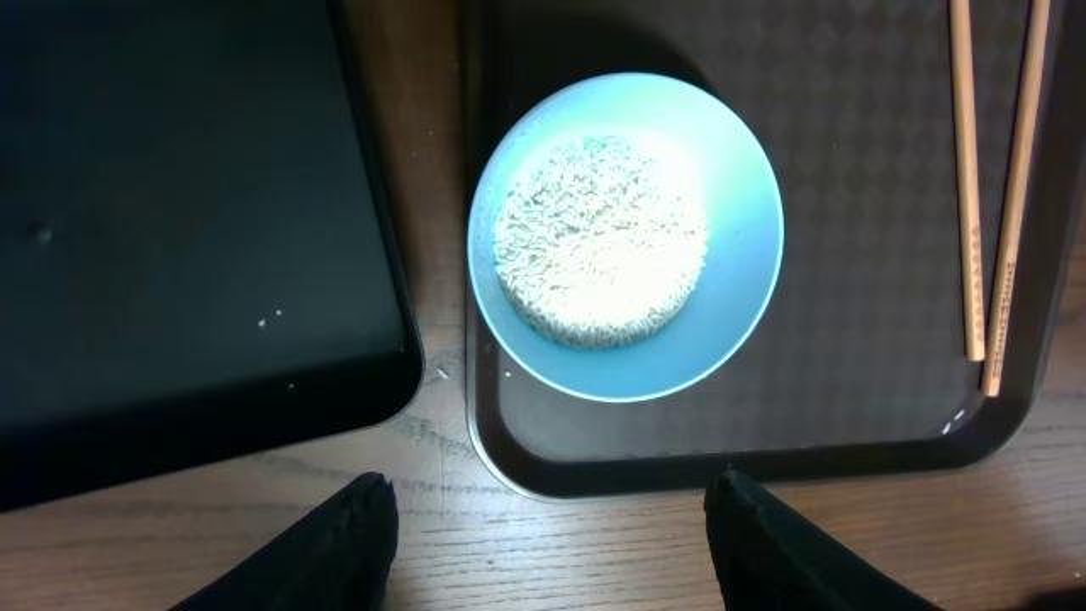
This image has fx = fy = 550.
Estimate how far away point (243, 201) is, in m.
0.221
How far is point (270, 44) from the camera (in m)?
0.212
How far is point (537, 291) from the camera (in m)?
0.235
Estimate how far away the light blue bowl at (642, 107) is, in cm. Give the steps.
Physical size ≈ 12.2 cm
Edge pixels: (509, 353), (742, 121)
Apparent size = √((742 − 509)² + (353 − 121)²) = 329 px
Distance = focal length × physical size ÷ apparent size = 550 × 12.2 ÷ 329 = 20.4 cm
